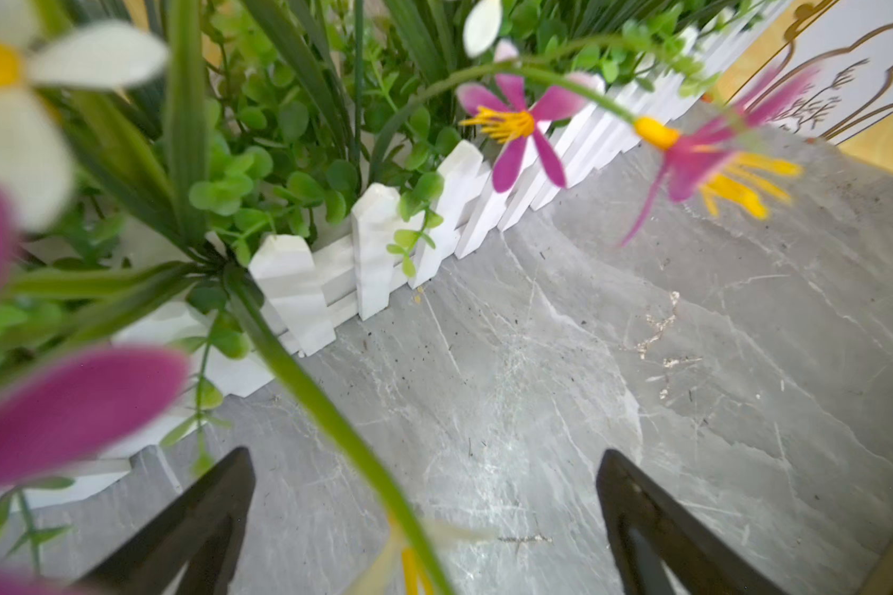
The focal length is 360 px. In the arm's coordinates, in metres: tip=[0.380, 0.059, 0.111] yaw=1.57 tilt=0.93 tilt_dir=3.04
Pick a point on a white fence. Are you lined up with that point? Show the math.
White fence: at (302, 315)
Spot straight below the gripper: (393, 461)
Offset right in the image ≈ -0.043 m
Offset up in the image ≈ 0.052 m
Image right, in the arm's axes = (cos(yaw), sin(yaw)) = (cos(1.57), sin(1.57)) = (0.001, 1.000)
Image up, in the arm's axes = (-sin(yaw), cos(yaw)) = (-1.000, 0.001)
Move = offset right × image right + offset up × image up = -0.043 × (0.001, 1.000) + 0.052 × (-1.000, 0.001) = (-0.052, -0.043) m
Goal = tip + move = (0.380, 0.059) + (-0.052, -0.043) = (0.328, 0.016) m
Distance to move = √((-0.052)² + (-0.043)²) = 0.067 m
Lined up (within 0.02 m)? 0.067 ≥ 0.02, so no
